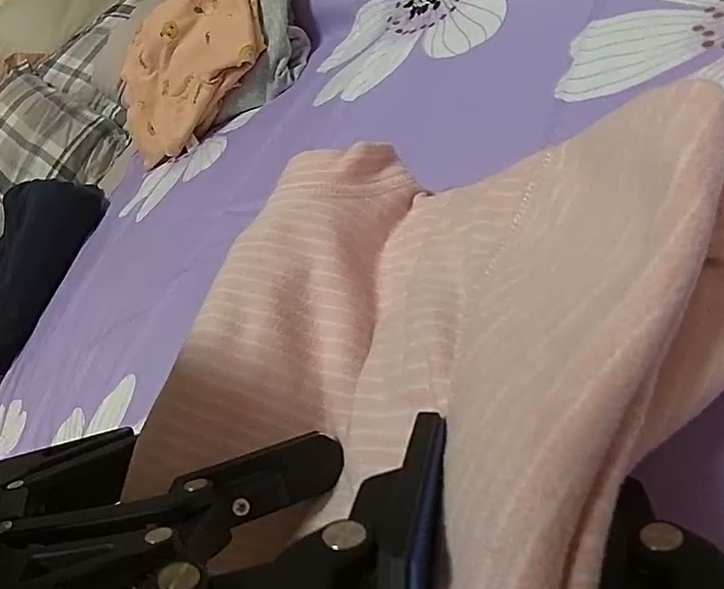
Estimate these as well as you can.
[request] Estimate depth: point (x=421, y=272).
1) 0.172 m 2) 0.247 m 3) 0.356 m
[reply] 1)
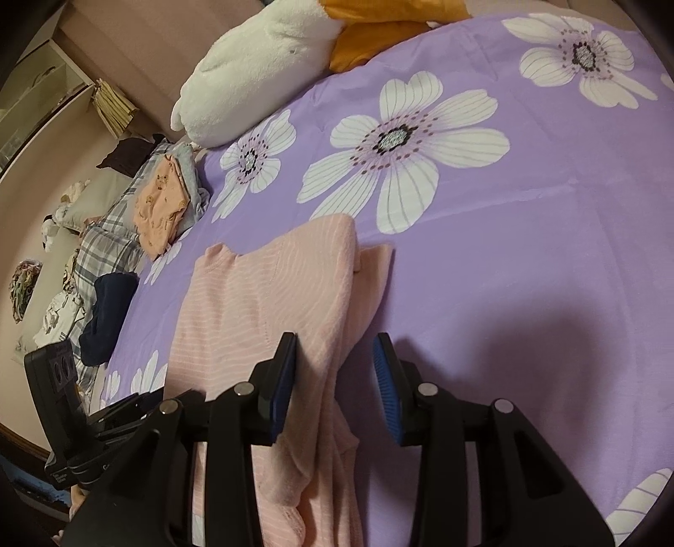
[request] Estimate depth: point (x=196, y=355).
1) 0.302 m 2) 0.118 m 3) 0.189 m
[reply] 3)
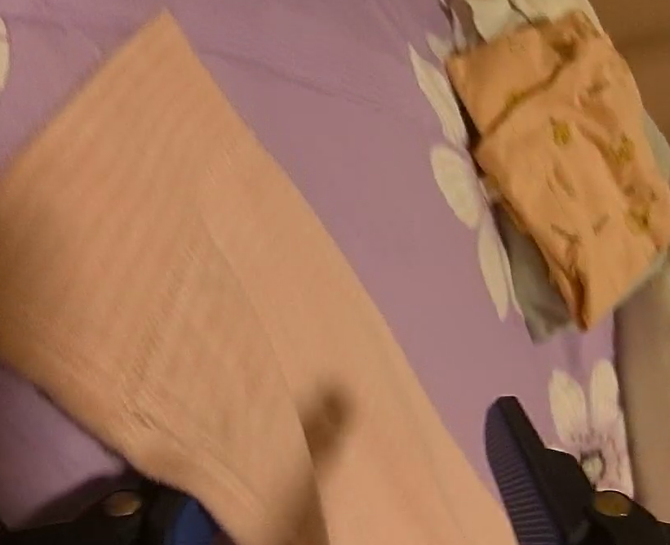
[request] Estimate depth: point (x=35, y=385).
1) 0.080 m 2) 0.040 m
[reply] 1)
